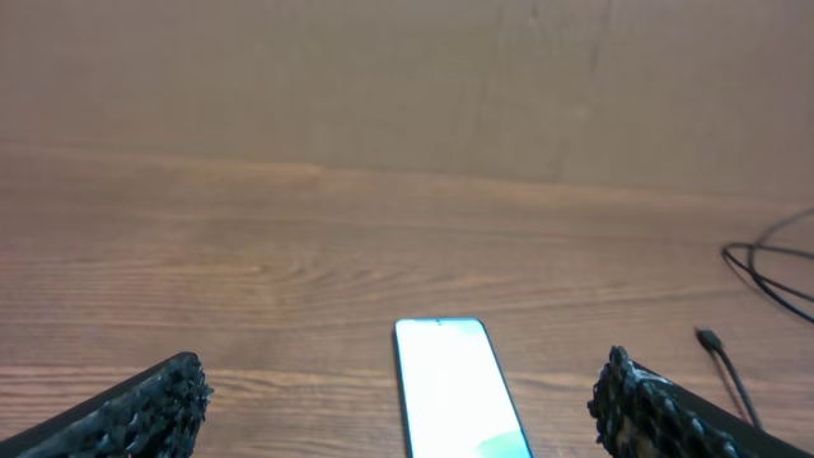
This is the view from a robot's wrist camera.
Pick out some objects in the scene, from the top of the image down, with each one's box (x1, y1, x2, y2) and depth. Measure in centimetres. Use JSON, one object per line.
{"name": "black cable", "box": [721, 207, 814, 323], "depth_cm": 45.8}
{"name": "white smartphone", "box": [394, 317, 533, 458], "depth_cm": 28.0}
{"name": "black cable", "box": [696, 330, 762, 429], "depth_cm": 36.2}

